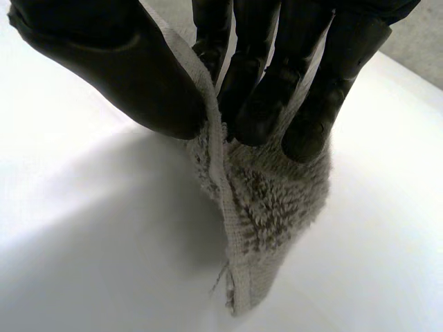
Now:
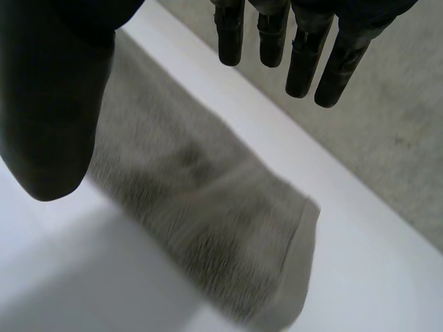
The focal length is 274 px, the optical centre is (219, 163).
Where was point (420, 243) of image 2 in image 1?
out of view
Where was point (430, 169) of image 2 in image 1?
out of view
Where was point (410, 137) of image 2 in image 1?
out of view
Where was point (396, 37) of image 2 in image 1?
out of view
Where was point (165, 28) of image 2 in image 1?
out of view
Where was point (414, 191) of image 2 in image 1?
out of view
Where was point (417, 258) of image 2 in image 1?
out of view
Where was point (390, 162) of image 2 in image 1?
out of view
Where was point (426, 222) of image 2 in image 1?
out of view
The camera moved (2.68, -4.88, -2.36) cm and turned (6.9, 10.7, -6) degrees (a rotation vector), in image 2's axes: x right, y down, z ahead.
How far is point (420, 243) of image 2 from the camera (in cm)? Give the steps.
In image 1: out of view, so can't triangulate
Depth ≈ 50.5 cm
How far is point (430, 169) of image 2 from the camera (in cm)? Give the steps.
In image 1: out of view, so can't triangulate
Depth ≈ 50.4 cm
